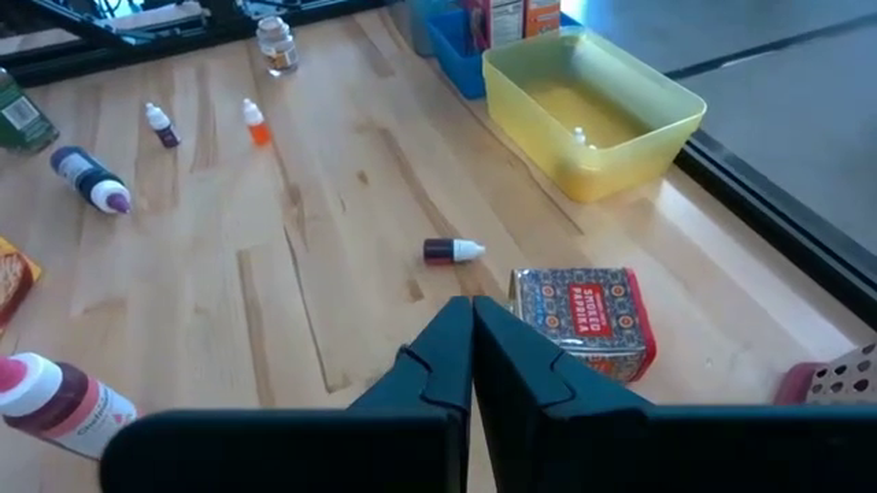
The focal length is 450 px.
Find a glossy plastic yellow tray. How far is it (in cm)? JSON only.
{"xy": [573, 89], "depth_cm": 50.0}
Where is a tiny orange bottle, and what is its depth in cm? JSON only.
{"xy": [261, 134], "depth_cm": 47.3}
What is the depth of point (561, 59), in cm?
48.9
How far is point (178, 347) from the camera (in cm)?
32.7
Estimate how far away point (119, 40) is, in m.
0.590
